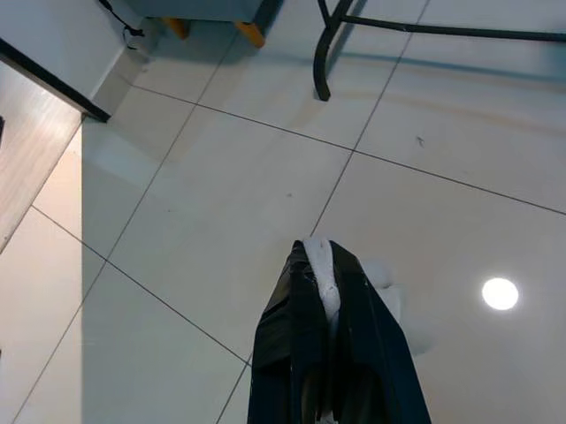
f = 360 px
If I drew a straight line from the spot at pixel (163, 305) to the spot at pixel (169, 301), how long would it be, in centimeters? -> 1.9
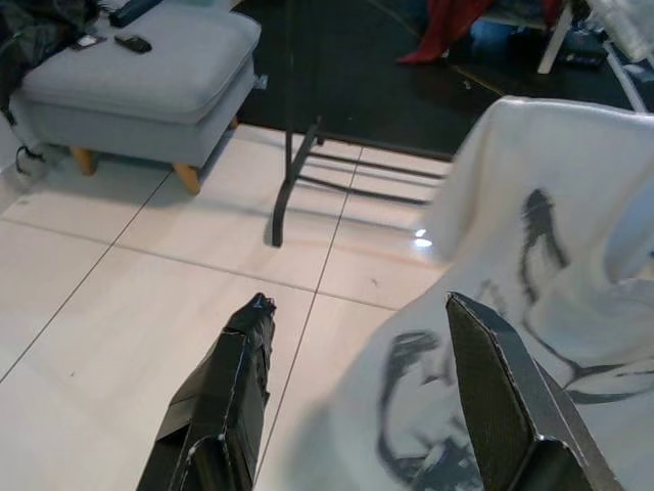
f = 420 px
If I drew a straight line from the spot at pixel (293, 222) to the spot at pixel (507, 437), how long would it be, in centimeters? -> 99.1
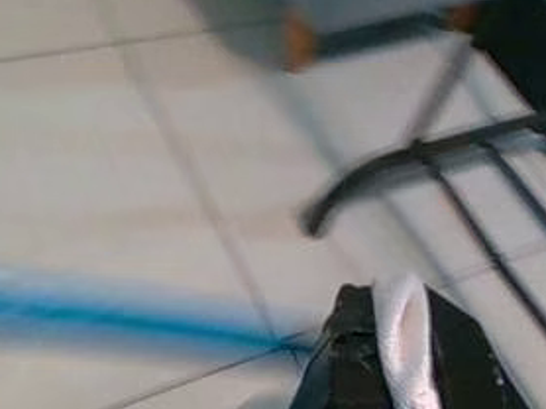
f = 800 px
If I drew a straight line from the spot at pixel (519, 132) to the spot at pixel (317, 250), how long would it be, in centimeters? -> 32.8
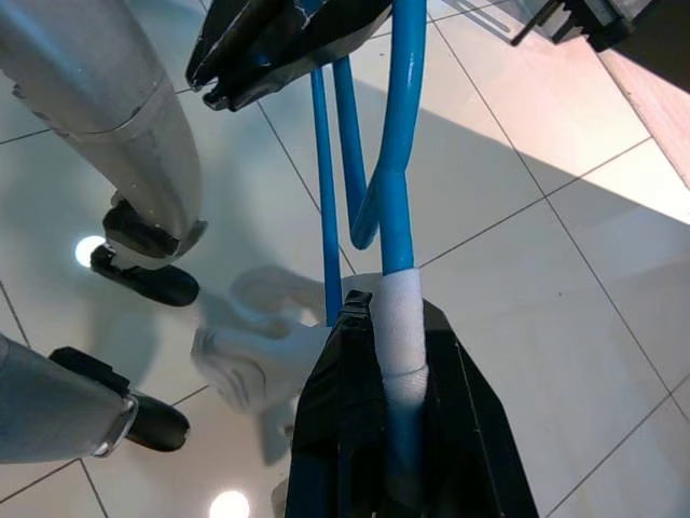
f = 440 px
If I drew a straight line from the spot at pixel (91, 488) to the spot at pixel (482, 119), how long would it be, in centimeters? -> 101.0
